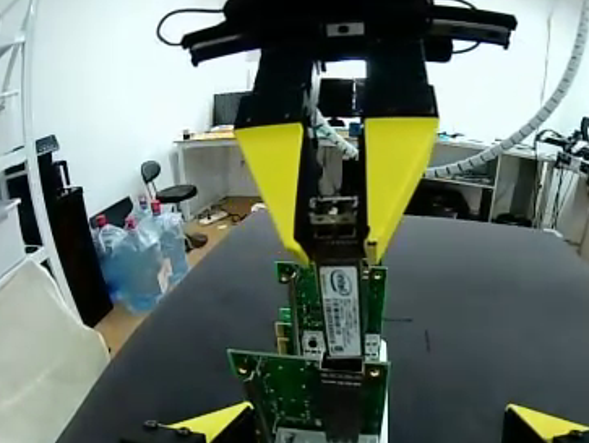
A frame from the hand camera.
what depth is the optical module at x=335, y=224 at 0.10 m
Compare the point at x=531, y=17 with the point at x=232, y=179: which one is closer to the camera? The point at x=531, y=17
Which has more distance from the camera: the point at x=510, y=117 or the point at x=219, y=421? The point at x=510, y=117
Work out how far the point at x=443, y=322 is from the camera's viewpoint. 0.36 m
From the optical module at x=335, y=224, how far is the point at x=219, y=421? 0.07 m
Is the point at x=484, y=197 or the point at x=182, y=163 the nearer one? The point at x=484, y=197
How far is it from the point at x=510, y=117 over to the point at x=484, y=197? 0.76 m
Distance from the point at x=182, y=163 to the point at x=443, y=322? 2.87 m
